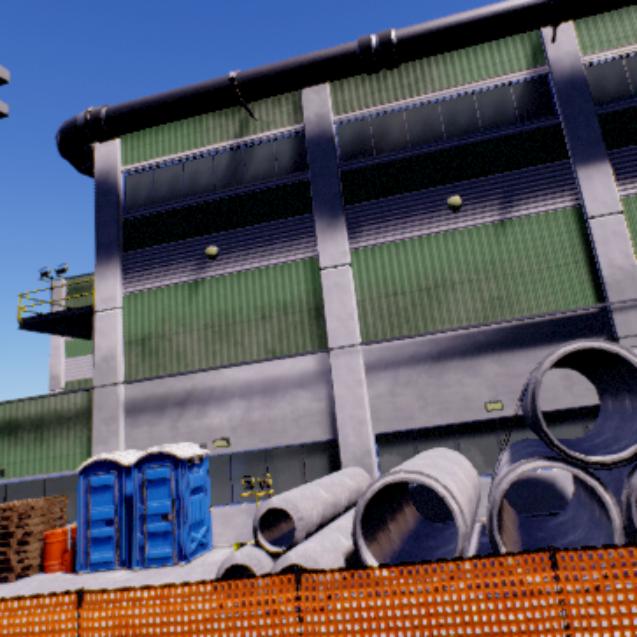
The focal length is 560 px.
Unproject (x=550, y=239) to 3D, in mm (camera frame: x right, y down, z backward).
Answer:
(6716, -2307, -15514)

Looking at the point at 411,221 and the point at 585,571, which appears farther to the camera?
the point at 411,221

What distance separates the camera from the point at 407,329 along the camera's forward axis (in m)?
16.5

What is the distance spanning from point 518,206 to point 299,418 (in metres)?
9.06

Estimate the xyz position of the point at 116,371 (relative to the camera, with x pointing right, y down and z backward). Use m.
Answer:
(-6.42, 1.58, -19.12)

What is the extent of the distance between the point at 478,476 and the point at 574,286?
5829 millimetres

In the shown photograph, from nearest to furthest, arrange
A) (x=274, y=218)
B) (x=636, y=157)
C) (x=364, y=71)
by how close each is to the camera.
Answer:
(x=636, y=157)
(x=364, y=71)
(x=274, y=218)

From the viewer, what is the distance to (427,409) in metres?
16.0

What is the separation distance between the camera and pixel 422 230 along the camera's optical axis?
16.7 metres

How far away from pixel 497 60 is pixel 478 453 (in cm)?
1204

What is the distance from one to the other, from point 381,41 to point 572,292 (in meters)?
9.31

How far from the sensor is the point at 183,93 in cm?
1815

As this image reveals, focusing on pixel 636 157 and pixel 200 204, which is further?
pixel 200 204

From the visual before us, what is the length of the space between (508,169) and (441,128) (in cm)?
258

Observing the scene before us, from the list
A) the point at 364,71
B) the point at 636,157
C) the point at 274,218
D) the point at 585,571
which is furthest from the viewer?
the point at 274,218

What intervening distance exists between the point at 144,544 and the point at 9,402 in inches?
314

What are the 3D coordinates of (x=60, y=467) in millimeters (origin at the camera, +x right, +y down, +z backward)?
(-8150, 4645, -19479)

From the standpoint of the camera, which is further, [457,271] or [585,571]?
[457,271]

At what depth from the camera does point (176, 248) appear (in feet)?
63.6

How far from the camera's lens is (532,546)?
36.4 feet

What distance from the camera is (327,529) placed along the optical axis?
11.6m

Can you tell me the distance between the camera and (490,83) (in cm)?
1672

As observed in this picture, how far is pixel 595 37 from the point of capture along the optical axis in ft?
52.0
